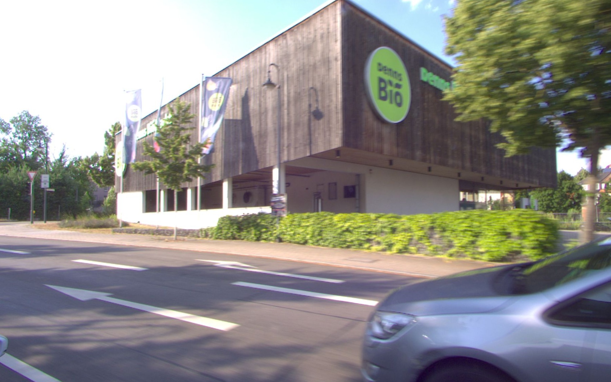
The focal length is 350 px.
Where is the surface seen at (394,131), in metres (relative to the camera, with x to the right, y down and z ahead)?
(3.87, -2.50, 15.25)

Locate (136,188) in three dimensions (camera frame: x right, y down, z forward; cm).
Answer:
(-1415, -20, 3027)

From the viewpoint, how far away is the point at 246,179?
1068 inches

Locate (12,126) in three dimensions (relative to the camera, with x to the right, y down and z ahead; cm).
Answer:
(-5540, -1176, 6964)

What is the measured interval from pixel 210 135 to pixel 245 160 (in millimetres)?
2014

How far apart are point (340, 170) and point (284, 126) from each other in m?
4.44

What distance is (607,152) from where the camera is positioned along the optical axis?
8.04 meters

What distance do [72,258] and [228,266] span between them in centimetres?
496

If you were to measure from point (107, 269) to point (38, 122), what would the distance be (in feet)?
262

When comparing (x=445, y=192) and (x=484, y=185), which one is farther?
(x=484, y=185)

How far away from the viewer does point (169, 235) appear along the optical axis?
1739 centimetres

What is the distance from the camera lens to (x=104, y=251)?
11.9 meters

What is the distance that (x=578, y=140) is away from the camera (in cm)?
706

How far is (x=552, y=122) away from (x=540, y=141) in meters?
0.52

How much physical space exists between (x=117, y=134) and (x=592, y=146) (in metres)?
39.1

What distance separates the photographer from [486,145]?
22100 mm

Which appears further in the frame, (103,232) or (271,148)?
(103,232)

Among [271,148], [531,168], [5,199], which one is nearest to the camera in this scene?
[271,148]

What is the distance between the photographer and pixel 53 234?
1865cm

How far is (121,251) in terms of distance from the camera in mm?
11893

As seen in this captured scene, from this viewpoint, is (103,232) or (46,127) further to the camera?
(46,127)

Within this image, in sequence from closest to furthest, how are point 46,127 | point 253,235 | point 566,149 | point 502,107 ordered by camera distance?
point 502,107 → point 566,149 → point 253,235 → point 46,127

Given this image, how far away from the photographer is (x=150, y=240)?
50.6 ft
